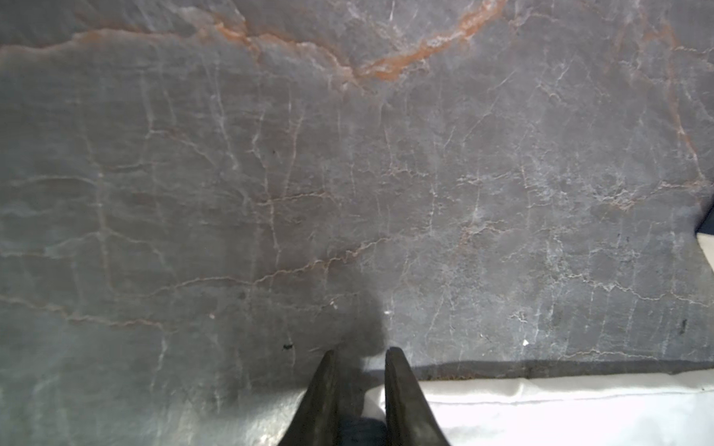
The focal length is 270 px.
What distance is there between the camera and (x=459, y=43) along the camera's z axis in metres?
0.10

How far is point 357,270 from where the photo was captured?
0.10m

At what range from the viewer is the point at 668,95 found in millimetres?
130

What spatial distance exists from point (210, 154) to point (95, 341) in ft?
0.20

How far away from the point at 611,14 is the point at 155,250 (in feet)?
0.67

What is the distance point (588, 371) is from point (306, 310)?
0.474 ft

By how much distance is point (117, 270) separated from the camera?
7.9 centimetres

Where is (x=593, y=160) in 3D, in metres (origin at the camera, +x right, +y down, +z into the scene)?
(0.110, -0.027, 0.121)

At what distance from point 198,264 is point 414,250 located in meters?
0.07

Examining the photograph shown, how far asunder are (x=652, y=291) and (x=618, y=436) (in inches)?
2.79

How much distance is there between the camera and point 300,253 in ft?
0.30

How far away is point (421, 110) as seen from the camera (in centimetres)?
9.7

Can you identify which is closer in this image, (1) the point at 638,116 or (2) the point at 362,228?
(2) the point at 362,228

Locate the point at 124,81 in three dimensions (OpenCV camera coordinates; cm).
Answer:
(-6.4, -3.7, 7.5)

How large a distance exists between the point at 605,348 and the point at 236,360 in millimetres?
172

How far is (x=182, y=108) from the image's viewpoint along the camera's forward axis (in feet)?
0.26

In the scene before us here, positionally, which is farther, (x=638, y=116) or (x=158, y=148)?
(x=638, y=116)

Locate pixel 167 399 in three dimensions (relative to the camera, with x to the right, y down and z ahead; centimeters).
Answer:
(-5.9, 5.1, 8.6)

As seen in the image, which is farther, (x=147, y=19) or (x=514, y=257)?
(x=514, y=257)

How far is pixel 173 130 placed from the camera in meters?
0.08

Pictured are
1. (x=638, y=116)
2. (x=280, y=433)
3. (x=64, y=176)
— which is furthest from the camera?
(x=638, y=116)

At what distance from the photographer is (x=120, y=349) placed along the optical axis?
8.1 cm

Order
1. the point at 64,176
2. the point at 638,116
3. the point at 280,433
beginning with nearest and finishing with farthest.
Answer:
1. the point at 64,176
2. the point at 280,433
3. the point at 638,116
